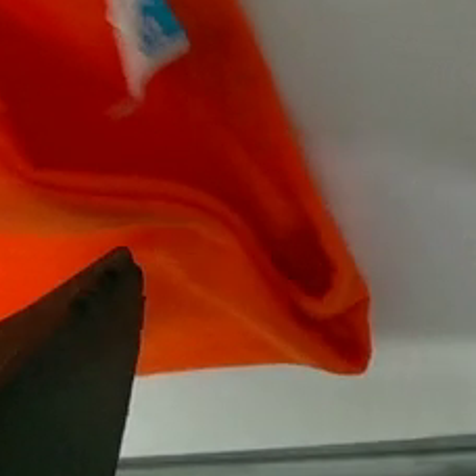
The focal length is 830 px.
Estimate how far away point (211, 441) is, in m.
0.232
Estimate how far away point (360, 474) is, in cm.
22.6
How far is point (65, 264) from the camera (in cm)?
18.7
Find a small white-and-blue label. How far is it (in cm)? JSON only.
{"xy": [138, 9], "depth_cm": 14.5}
